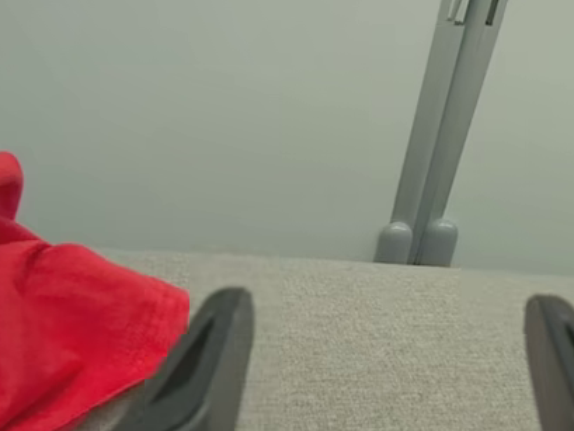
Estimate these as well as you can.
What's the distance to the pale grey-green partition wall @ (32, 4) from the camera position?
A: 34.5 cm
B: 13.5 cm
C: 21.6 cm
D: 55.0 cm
D

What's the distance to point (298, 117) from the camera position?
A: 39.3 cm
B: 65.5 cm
B

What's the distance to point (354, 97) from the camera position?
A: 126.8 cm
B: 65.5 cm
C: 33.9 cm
B

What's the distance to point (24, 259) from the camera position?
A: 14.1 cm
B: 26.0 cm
B

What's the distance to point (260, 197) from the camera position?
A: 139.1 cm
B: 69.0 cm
B

